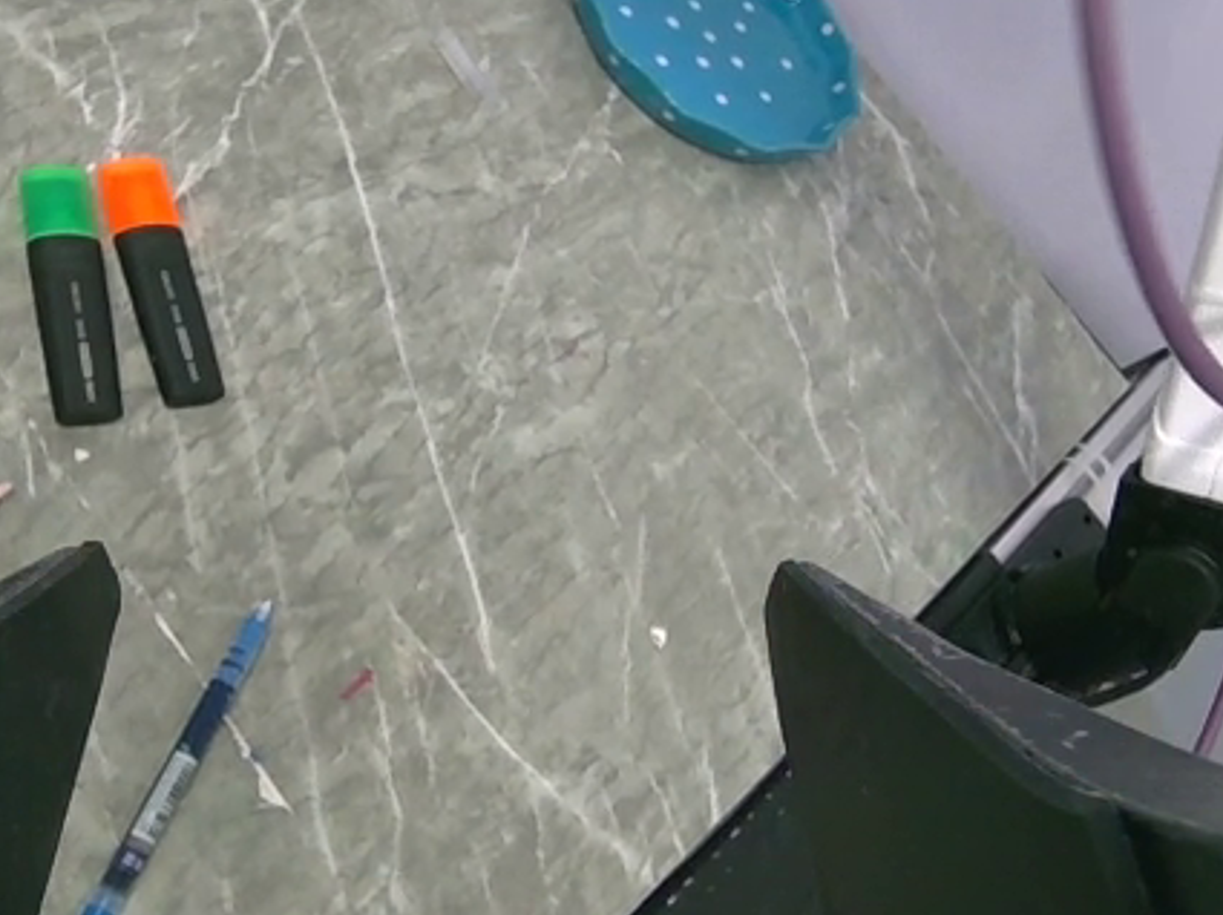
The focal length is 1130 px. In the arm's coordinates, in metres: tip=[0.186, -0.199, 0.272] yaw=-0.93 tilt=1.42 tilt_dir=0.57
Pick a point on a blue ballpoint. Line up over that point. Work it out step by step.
Blue ballpoint: pixel (174, 784)
Spot straight below the gripper: (126, 867)
Offset right in the picture ≈ 0.011 m
Offset up in the picture ≈ 0.026 m
Picture right, in the arm's axes = (cos(yaw), sin(yaw)) = (cos(-0.93), sin(-0.93)) = (0.598, -0.802)
Picture up, in the arm's axes = (-sin(yaw), cos(yaw)) = (0.802, 0.598)
Move = offset right × picture right + offset up × picture up = 0.011 × (0.598, -0.802) + 0.026 × (0.802, 0.598) = (0.027, 0.007) m
Target = tip + move = (0.186, -0.199) + (0.027, 0.007) = (0.213, -0.192) m
Length of the move = √(0.027² + 0.007²) = 0.028 m
Lined up before moving (within 0.02 m)? 0.028 ≥ 0.02, so no
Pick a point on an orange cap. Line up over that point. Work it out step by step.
Orange cap: pixel (133, 182)
Spot straight below the gripper: (126, 867)
Offset right in the picture ≈ -0.042 m
Offset up in the picture ≈ 0.253 m
Picture right, in the arm's axes = (cos(yaw), sin(yaw)) = (cos(-0.93), sin(-0.93)) = (0.598, -0.802)
Picture up, in the arm's axes = (-sin(yaw), cos(yaw)) = (0.802, 0.598)
Move = offset right × picture right + offset up × picture up = -0.042 × (0.598, -0.802) + 0.253 × (0.802, 0.598) = (0.178, 0.185) m
Target = tip + move = (0.186, -0.199) + (0.178, 0.185) = (0.364, -0.014) m
Length of the move = √(0.178² + 0.185²) = 0.257 m
Lined up before moving (within 0.02 m)? 0.257 ≥ 0.02, so no
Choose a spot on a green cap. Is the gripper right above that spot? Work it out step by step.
Green cap: pixel (58, 194)
Spot straight below the gripper: (126, 867)
Offset right in the picture ≈ -0.068 m
Offset up in the picture ≈ 0.237 m
Picture right, in the arm's axes = (cos(yaw), sin(yaw)) = (cos(-0.93), sin(-0.93)) = (0.598, -0.802)
Picture up, in the arm's axes = (-sin(yaw), cos(yaw)) = (0.802, 0.598)
Move = offset right × picture right + offset up × picture up = -0.068 × (0.598, -0.802) + 0.237 × (0.802, 0.598) = (0.149, 0.196) m
Target = tip + move = (0.186, -0.199) + (0.149, 0.196) = (0.335, -0.003) m
Length of the move = √(0.149² + 0.196²) = 0.246 m
Lined up (within 0.02 m)? 0.246 ≥ 0.02, so no
